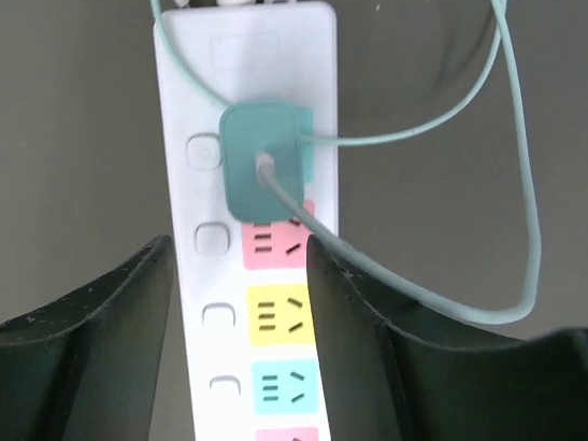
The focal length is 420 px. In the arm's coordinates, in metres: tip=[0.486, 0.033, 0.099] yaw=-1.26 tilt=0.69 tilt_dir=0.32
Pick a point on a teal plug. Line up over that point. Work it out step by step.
Teal plug: at (258, 162)
Where the gripper would land: (241, 214)
Error right in the picture: about 0.007 m
Error up in the picture: about 0.023 m
Picture right, in the arm's axes = (cos(yaw), sin(yaw)) = (cos(-1.26), sin(-1.26)) = (0.306, -0.952)
Picture up, in the arm's axes = (-sin(yaw), cos(yaw)) = (0.952, 0.306)
Move = error right * picture right + error up * picture up = 0.007 * (0.306, -0.952) + 0.023 * (0.952, 0.306) = (0.024, 0.000) m
Target = tip + move = (0.486, 0.033) + (0.024, 0.000) = (0.510, 0.033) m
Length of the move = sqrt(0.024^2 + 0.000^2) = 0.024 m
Lined up to begin with (within 0.02 m)? 0.024 >= 0.02, so no
